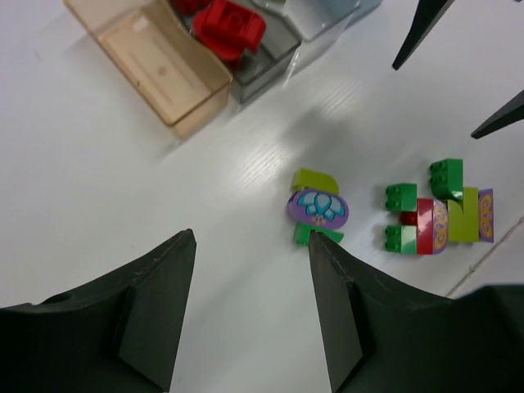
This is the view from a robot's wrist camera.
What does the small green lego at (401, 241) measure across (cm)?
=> 3.1 cm
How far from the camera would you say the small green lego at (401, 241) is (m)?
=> 0.353 m
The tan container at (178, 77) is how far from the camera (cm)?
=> 36.9 cm
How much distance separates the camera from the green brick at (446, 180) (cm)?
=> 36.8 cm
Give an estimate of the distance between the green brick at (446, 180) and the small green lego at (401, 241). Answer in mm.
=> 92 mm
